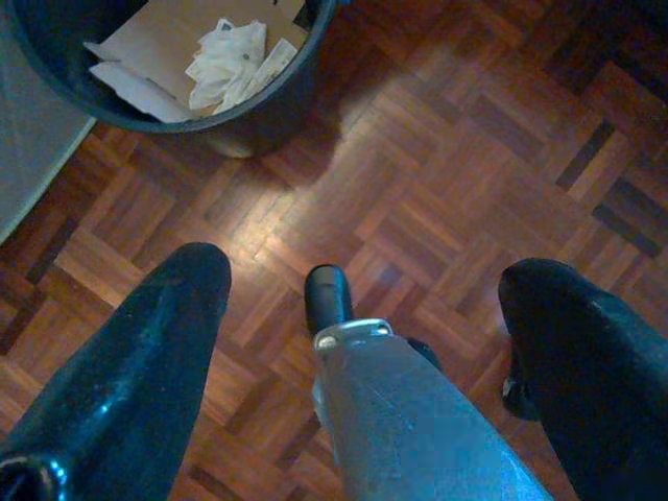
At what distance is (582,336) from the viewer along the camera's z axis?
0.071m

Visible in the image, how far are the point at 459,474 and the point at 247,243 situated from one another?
0.548m

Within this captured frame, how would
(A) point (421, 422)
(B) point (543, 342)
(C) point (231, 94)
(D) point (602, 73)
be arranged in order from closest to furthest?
1. (B) point (543, 342)
2. (A) point (421, 422)
3. (C) point (231, 94)
4. (D) point (602, 73)

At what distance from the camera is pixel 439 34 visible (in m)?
0.629

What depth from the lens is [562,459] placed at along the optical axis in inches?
3.02

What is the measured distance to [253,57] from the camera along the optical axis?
46.8cm

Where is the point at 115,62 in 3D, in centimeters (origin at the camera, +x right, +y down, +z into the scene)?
(-24.0, -20.9, 45.0)

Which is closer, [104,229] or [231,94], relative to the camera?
[231,94]

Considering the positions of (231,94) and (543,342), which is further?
(231,94)

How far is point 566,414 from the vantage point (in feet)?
0.247

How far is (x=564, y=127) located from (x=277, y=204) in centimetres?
45.4

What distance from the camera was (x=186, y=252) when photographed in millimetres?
90

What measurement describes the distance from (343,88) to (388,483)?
1.961ft

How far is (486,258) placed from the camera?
0.640 meters

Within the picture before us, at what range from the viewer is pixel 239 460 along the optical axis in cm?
63.9

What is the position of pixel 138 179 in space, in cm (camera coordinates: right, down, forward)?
(-30.2, -11.5, 63.6)

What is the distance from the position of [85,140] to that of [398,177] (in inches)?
18.88
